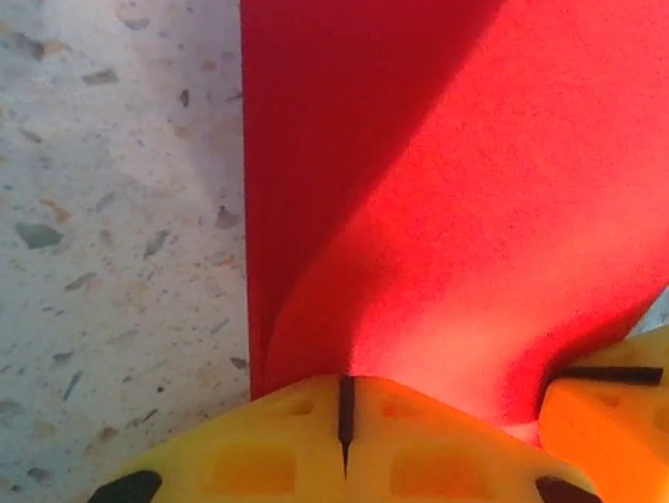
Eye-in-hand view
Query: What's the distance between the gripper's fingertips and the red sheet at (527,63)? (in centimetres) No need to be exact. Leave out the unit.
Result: 6
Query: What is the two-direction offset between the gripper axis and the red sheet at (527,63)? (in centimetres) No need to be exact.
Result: 3 to the right, 5 up
